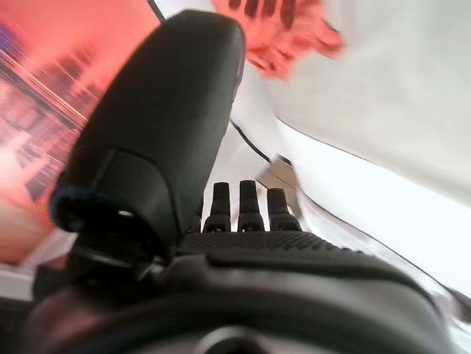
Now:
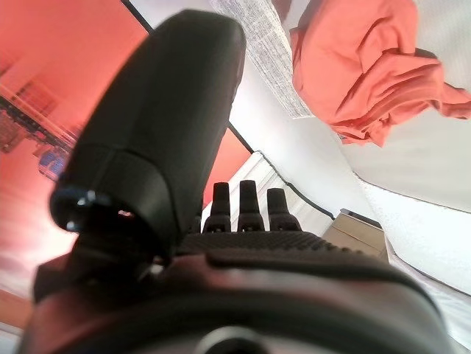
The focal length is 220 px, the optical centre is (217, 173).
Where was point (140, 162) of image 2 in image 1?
on the gripper
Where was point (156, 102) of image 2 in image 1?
on the gripper
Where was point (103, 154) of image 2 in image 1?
on the gripper
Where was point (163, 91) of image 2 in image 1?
on the gripper
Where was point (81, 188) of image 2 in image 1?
on the gripper
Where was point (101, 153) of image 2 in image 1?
on the gripper
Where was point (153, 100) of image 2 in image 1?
on the gripper
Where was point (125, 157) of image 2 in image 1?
on the gripper
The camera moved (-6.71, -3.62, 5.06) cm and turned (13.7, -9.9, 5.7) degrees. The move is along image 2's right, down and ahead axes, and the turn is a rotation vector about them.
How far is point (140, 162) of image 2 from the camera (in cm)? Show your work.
In image 1: it moves with the camera, so can't triangulate
Estimated depth ≈ 4.9 cm
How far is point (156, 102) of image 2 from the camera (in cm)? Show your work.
In image 1: it moves with the camera, so can't triangulate
Estimated depth ≈ 5.4 cm
